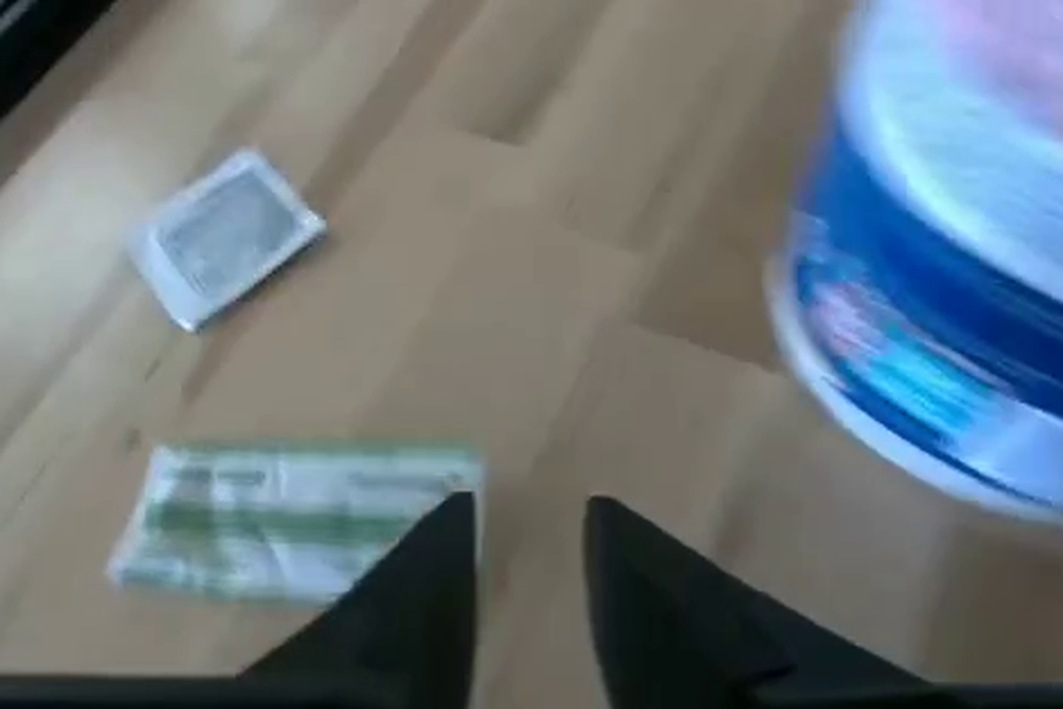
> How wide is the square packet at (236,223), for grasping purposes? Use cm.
5.5 cm.
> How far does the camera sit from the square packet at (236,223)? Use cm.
23.4 cm.
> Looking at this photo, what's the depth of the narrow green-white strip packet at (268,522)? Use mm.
191 mm.
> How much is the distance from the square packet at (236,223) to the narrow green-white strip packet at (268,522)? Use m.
0.101 m.
